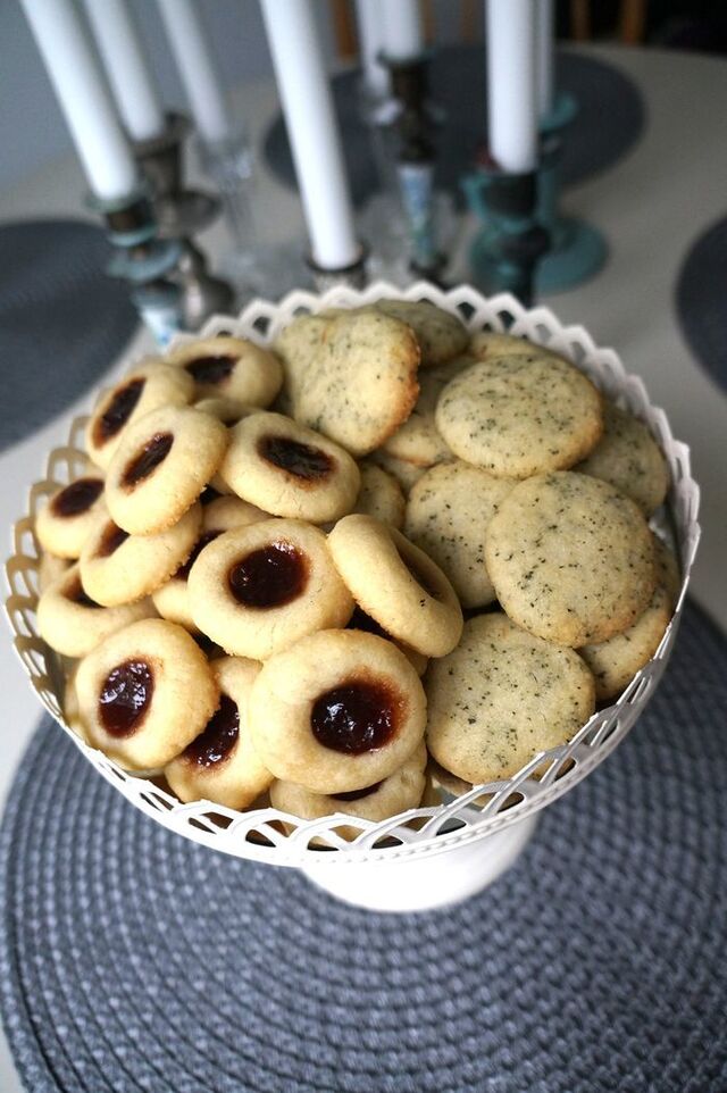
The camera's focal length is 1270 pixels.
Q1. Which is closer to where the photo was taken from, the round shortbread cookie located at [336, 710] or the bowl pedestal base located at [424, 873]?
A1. The round shortbread cookie

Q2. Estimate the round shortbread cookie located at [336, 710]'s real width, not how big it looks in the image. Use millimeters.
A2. About 52 millimeters

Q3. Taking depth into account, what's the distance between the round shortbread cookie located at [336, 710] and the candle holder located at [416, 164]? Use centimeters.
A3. About 41.0 centimeters

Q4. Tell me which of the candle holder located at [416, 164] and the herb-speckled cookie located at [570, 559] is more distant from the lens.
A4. The candle holder

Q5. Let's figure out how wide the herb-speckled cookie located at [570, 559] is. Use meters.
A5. About 0.063 meters

